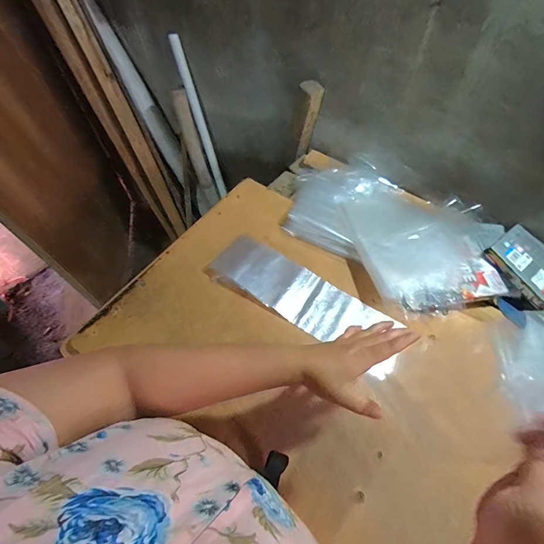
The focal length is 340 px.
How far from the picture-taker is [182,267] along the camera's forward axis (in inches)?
25.89

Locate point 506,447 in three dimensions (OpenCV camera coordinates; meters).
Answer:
(0.363, 0.272, 0.525)

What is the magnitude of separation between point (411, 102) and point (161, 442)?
743mm

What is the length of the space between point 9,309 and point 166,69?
133.0 cm

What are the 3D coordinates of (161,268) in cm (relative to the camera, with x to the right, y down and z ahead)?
(-21.3, -0.6, 65.3)

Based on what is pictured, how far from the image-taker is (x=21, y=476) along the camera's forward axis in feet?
0.684

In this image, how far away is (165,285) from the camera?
637 mm

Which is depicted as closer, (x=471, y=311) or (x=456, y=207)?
(x=471, y=311)

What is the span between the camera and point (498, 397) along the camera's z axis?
1.850 feet

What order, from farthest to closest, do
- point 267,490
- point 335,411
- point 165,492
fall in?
point 335,411
point 267,490
point 165,492

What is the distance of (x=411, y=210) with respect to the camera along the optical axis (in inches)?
29.16

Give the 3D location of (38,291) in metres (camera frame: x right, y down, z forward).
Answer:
(-1.163, 0.095, 1.693)

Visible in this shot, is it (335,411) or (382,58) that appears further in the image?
(382,58)

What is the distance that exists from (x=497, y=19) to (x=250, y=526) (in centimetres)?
71.6

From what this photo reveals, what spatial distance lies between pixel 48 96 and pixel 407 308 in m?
0.804

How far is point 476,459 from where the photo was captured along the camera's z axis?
1.689 ft

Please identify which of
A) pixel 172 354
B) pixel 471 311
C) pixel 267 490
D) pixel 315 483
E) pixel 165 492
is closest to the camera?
pixel 165 492

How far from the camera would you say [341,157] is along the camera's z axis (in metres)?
0.866

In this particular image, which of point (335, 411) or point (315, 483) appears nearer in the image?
point (315, 483)

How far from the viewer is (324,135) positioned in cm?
84.0

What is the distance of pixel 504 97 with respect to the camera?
0.583 meters

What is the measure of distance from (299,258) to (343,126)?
357mm

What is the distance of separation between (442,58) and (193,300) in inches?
24.12
